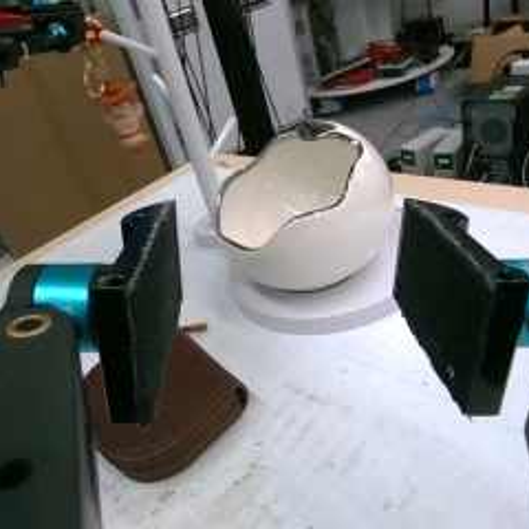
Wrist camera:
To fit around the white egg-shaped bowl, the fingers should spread 12.4cm.
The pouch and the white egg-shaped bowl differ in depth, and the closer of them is the pouch.
